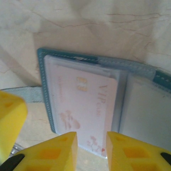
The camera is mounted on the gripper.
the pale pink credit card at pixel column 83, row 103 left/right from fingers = Left: 6 mm.
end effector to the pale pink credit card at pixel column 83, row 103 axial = 30 mm.
